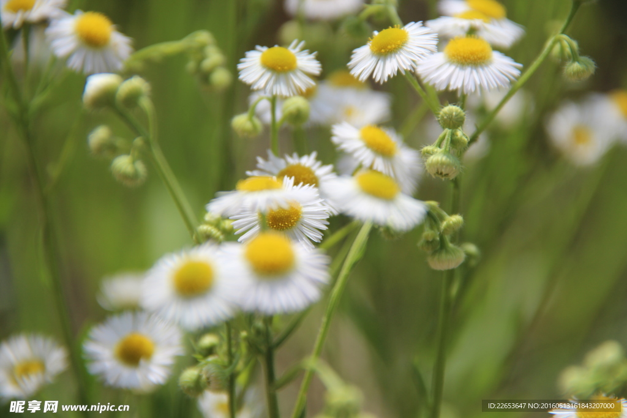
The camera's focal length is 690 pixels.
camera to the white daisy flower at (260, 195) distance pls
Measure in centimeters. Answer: 11 cm
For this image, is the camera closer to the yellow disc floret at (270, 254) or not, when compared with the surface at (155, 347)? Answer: yes
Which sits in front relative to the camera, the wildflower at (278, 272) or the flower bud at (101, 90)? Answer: the wildflower
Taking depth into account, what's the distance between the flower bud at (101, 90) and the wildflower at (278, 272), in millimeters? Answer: 63 mm
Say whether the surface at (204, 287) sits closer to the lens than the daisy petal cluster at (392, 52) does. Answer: yes
